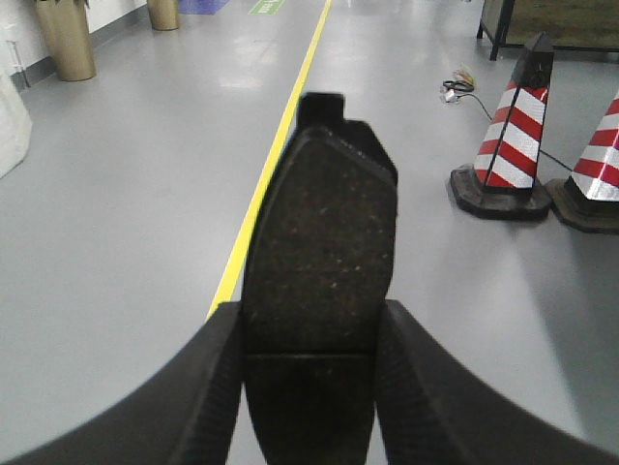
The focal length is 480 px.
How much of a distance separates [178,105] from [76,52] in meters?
0.841

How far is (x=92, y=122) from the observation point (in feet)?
8.653

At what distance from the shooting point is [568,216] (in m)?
1.926

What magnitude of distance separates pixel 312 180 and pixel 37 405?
4.572ft

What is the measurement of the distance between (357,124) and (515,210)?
197.8 cm

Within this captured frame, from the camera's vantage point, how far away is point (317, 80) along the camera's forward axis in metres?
3.263

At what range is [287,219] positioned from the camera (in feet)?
0.367

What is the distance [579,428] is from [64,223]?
5.996ft

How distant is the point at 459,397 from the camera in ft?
0.274

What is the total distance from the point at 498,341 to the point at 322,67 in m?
2.564

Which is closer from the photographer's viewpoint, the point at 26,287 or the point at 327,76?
the point at 26,287

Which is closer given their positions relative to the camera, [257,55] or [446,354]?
[446,354]

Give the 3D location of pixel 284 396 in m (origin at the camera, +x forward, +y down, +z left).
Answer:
(0.125, 0.047, 0.006)

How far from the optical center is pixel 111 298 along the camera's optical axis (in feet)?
5.027

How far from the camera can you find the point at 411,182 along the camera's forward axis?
2.181 m

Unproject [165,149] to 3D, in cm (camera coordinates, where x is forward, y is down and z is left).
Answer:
(239.1, -33.7, 70.8)

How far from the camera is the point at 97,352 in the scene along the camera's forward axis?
1360 mm

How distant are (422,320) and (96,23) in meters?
3.529

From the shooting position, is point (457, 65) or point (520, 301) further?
point (457, 65)

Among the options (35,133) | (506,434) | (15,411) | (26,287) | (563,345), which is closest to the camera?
(506,434)

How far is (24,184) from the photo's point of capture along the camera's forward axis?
6.889 ft

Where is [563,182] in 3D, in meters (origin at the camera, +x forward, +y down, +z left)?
(2.146, -0.155, -1.141)

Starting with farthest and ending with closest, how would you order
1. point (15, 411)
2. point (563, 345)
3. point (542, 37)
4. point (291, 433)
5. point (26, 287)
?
1. point (542, 37)
2. point (26, 287)
3. point (563, 345)
4. point (15, 411)
5. point (291, 433)
